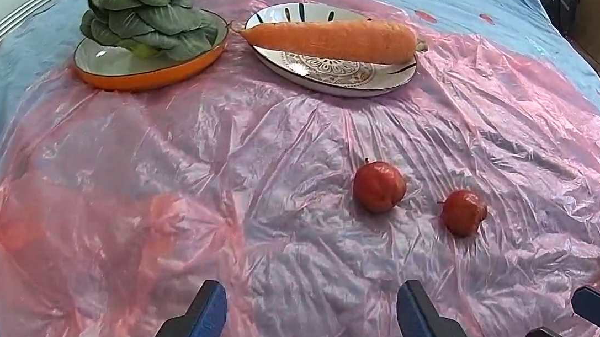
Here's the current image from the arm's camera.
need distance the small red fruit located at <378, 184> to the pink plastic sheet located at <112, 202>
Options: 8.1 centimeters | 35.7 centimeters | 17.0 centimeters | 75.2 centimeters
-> 17.0 centimeters
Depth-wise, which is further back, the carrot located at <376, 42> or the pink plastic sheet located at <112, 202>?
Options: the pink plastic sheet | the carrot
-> the carrot
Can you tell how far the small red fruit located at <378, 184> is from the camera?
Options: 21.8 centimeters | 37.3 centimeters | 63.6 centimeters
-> 21.8 centimeters
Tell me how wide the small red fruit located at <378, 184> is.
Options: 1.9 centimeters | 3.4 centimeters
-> 3.4 centimeters
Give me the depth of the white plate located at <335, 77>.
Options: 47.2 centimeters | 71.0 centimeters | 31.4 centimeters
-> 31.4 centimeters
